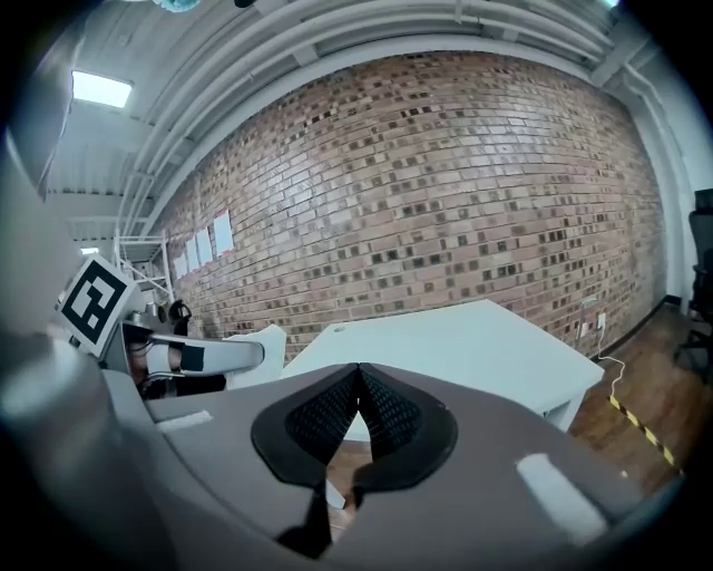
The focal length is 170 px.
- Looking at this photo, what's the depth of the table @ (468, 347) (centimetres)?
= 41.1
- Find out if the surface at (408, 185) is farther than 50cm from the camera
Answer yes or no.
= yes
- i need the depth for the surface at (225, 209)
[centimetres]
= 98.9
